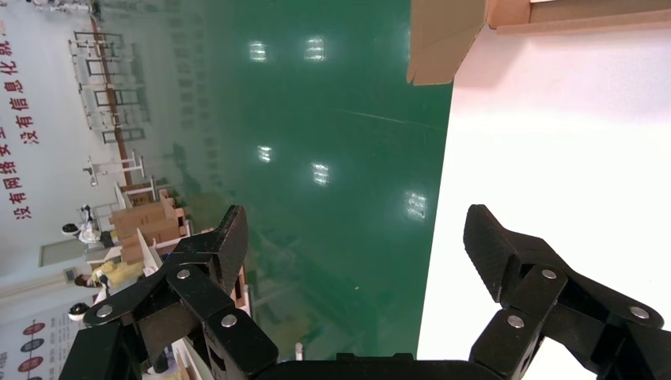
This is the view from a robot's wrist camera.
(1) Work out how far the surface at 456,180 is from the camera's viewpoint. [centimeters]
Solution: Looks like 38.5 centimeters.
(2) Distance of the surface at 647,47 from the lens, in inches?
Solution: Estimated at 9.7 inches.
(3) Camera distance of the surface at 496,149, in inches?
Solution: Roughly 13.5 inches from the viewpoint.
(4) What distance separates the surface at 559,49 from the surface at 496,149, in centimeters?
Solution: The distance is about 9.9 centimeters.
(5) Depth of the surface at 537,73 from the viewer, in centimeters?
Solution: About 30.2 centimeters from the camera.
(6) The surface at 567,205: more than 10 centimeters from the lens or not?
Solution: Yes
